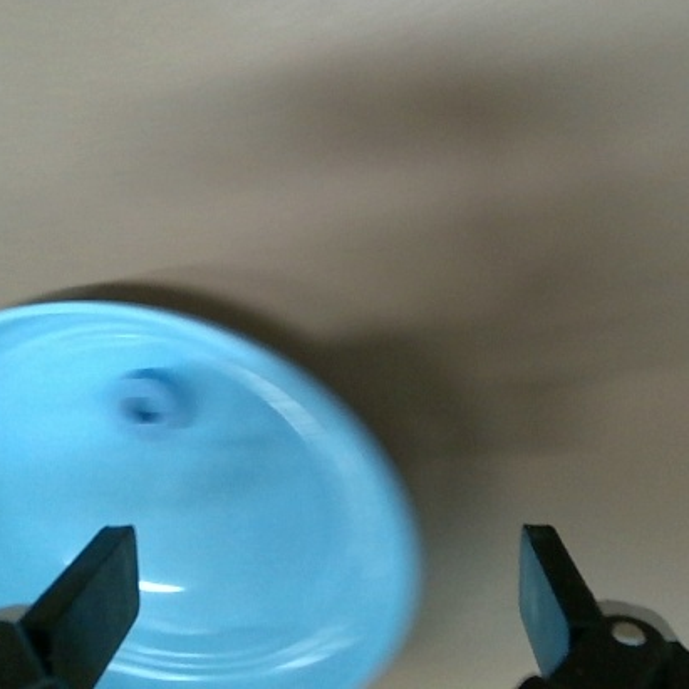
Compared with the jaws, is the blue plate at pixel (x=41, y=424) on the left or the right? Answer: left
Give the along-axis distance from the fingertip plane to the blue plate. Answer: 6.9cm
